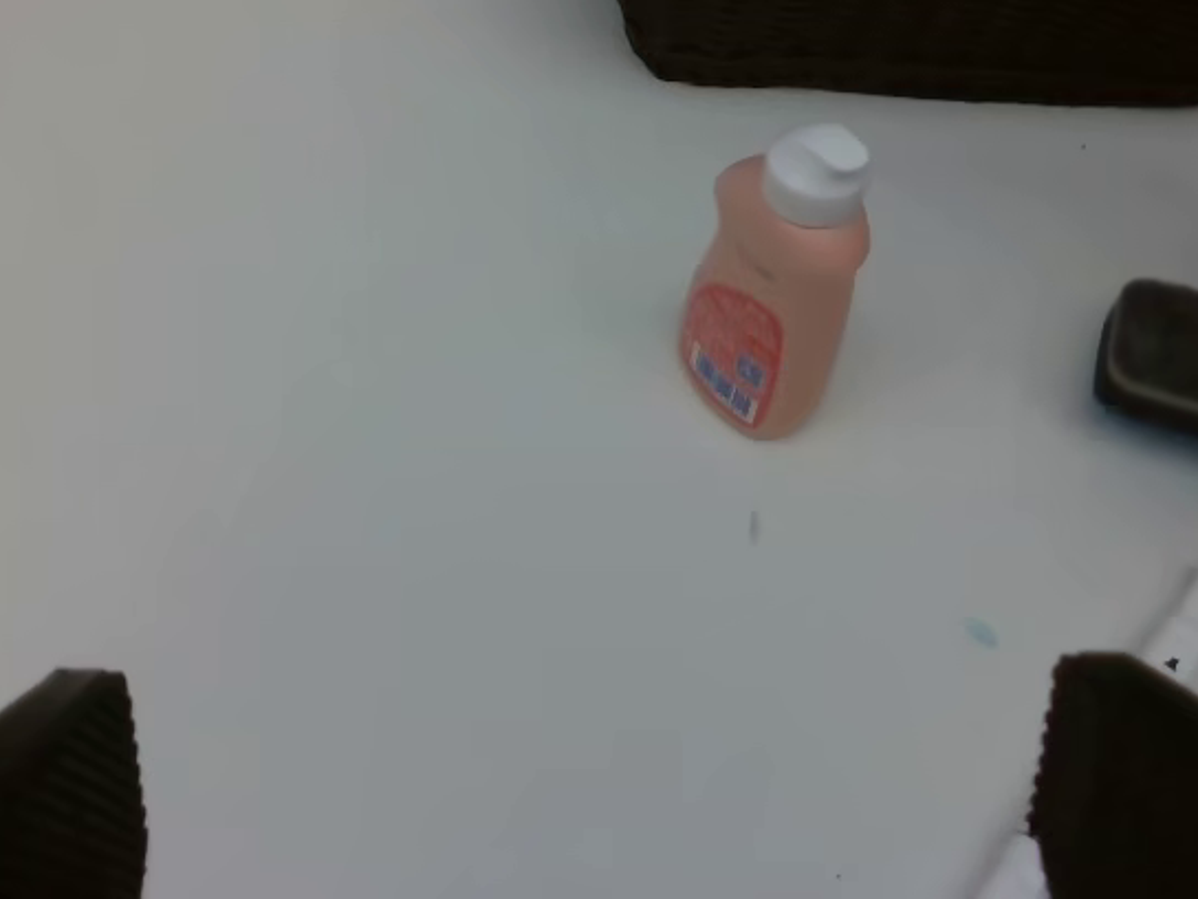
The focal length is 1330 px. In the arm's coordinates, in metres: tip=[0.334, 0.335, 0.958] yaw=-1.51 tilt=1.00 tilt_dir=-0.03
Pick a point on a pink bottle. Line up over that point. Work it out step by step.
Pink bottle: at (778, 294)
Where the gripper would land: below the picture
Offset right in the picture ≈ 0.085 m
Offset up in the picture ≈ 0.186 m
Picture right, in the arm's axes = (cos(yaw), sin(yaw)) = (cos(-1.51), sin(-1.51)) = (0.061, -0.998)
Picture up, in the arm's axes = (-sin(yaw), cos(yaw)) = (0.998, 0.061)
Move = offset right · picture right + offset up · picture up = 0.085 · (0.061, -0.998) + 0.186 · (0.998, 0.061) = (0.191, -0.073) m
Goal = tip + move = (0.334, 0.335) + (0.191, -0.073) = (0.525, 0.262) m
Length of the move = √(0.191² + (-0.073)²) = 0.204 m
Lined up already (within 0.02 m)? 0.204 ≥ 0.02, so no
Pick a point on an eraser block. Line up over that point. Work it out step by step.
Eraser block: at (1174, 360)
Where the gripper would land: below the picture
Offset right in the picture ≈ 0.235 m
Offset up in the picture ≈ 0.209 m
Picture right, in the arm's axes = (cos(yaw), sin(yaw)) = (cos(-1.51), sin(-1.51)) = (0.061, -0.998)
Picture up, in the arm's axes = (-sin(yaw), cos(yaw)) = (0.998, 0.061)
Move = offset right · picture right + offset up · picture up = 0.235 · (0.061, -0.998) + 0.209 · (0.998, 0.061) = (0.223, -0.222) m
Goal = tip + move = (0.334, 0.335) + (0.223, -0.222) = (0.557, 0.113) m
Length of the move = √(0.223² + (-0.222)²) = 0.315 m
Lined up already (within 0.02 m)? 0.315 ≥ 0.02, so no
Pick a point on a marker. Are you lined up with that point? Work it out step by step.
Marker: at (1185, 618)
Where the gripper would land: below the picture
Offset right in the picture ≈ 0.215 m
Offset up in the picture ≈ 0.117 m
Picture right, in the arm's axes = (cos(yaw), sin(yaw)) = (cos(-1.51), sin(-1.51)) = (0.061, -0.998)
Picture up, in the arm's axes = (-sin(yaw), cos(yaw)) = (0.998, 0.061)
Move = offset right · picture right + offset up · picture up = 0.215 · (0.061, -0.998) + 0.117 · (0.998, 0.061) = (0.130, -0.207) m
Goal = tip + move = (0.334, 0.335) + (0.130, -0.207) = (0.464, 0.128) m
Length of the move = √(0.130² + (-0.207)²) = 0.244 m
Lined up (within 0.02 m)? 0.244 ≥ 0.02, so no
